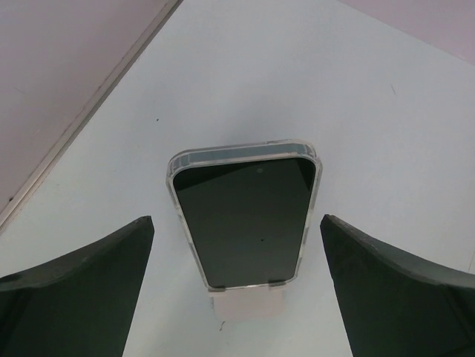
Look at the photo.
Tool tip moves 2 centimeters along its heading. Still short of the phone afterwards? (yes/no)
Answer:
No.
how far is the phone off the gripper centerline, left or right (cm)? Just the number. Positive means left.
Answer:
-0.5
